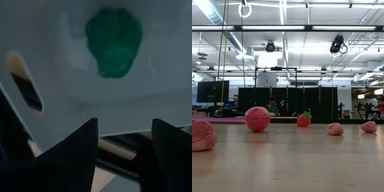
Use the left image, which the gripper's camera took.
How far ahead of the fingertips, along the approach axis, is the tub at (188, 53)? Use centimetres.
9.6cm more.
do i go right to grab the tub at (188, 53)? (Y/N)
Y
